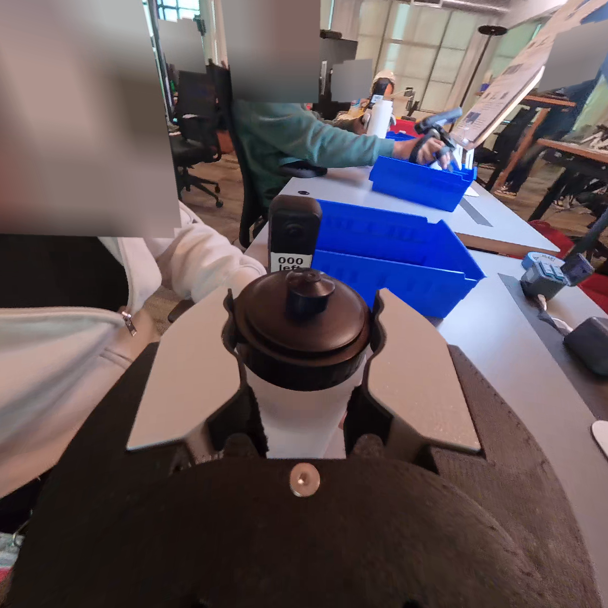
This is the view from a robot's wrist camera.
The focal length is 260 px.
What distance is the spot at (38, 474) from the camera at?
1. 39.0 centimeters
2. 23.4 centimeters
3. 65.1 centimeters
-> 2
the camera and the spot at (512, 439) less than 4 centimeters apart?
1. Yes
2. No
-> 2
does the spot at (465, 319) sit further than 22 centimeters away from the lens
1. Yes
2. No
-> 1
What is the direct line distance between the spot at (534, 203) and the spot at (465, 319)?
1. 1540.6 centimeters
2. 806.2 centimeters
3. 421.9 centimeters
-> 3
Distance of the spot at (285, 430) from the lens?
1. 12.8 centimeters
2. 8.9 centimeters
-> 1
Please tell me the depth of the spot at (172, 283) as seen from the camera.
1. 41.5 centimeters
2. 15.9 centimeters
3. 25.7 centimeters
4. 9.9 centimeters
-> 1
